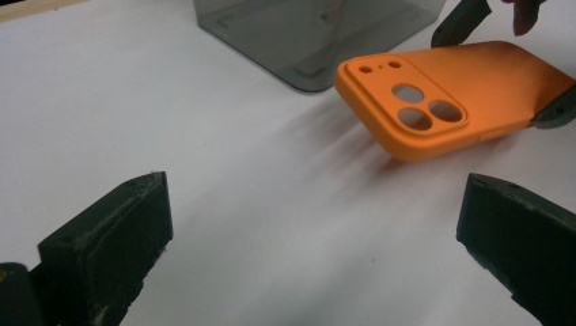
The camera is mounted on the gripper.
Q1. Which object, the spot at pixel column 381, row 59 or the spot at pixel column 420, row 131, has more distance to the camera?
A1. The spot at pixel column 381, row 59

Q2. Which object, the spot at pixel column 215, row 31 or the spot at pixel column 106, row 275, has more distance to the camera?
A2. The spot at pixel column 215, row 31

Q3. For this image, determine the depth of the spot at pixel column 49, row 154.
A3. 18.7 cm

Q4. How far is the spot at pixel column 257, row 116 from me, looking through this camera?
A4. 21.8 cm

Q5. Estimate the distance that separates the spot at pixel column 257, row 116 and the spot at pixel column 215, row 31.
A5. 11.4 cm

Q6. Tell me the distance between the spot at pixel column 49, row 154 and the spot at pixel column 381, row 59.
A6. 21.6 cm

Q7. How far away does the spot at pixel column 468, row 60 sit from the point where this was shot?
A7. 18.6 cm

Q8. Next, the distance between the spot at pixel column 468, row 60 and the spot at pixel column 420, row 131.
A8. 8.5 cm

